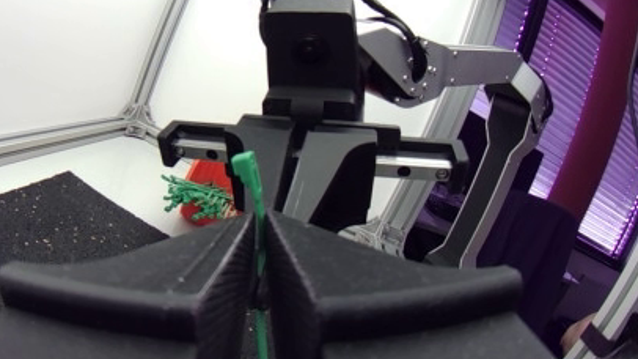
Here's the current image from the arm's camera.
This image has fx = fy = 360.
How far does the surface at (x=344, y=11) lie from the point of view of this shot? Answer in a sentence. -> The camera is 14.9cm from the surface at (x=344, y=11).
Depth ordering question: the surface at (x=362, y=172) in front of the surface at (x=148, y=70) relative to the camera? -> Yes.
how far away is the surface at (x=311, y=68) from the camera in this shot
Tell me briefly. -> Around 17.0cm.
